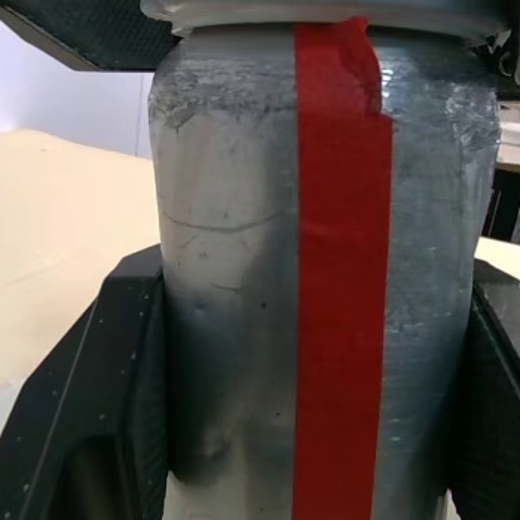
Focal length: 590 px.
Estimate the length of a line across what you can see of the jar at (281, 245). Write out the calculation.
Actual size ≈ 3.8 cm
Opposite edges: (161, 245), (474, 245)
Size in the image = 474 - 161 = 313 px
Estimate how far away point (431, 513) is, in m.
0.076
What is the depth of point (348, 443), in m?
0.067
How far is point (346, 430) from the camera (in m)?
0.066
